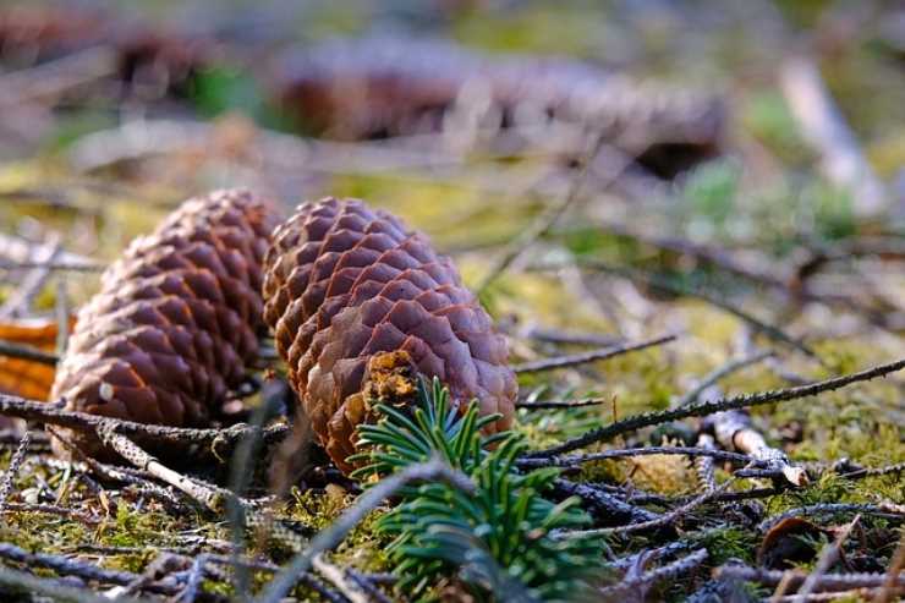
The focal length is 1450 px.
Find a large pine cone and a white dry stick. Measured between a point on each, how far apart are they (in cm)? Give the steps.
Large pine cone: at (372, 313), depth ~ 29.9 cm
White dry stick: at (831, 136), depth ~ 58.7 cm
Offset across the image ~ 18.3 cm
Depth offset = 58.7 - 29.9 = 28.8 cm
Total distance = sqrt(offset across the image**2 + depth offset**2) = sqrt(18.3**2 + 28.8**2) = 34.1 cm
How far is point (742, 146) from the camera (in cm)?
60.7
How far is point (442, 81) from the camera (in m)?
0.684
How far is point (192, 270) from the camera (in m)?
0.331
